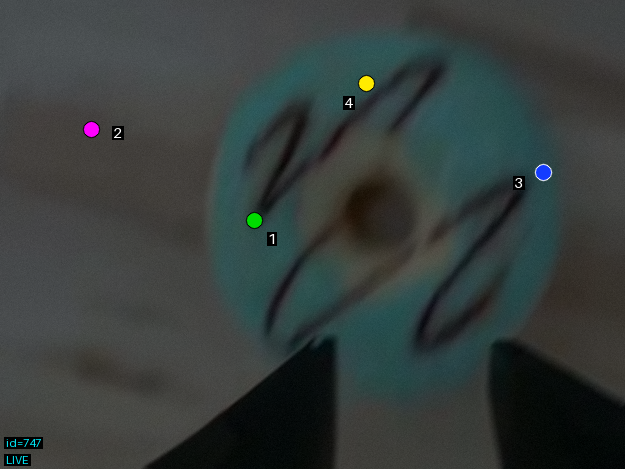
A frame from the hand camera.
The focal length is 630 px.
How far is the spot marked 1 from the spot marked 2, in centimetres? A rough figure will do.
About 8 cm
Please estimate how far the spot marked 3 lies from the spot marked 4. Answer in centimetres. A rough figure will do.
About 4 cm
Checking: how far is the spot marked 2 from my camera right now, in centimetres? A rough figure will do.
About 19 cm
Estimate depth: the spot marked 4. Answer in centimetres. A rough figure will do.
About 14 cm
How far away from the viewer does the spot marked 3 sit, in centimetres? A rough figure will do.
About 13 cm
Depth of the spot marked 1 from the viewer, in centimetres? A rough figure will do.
About 14 cm
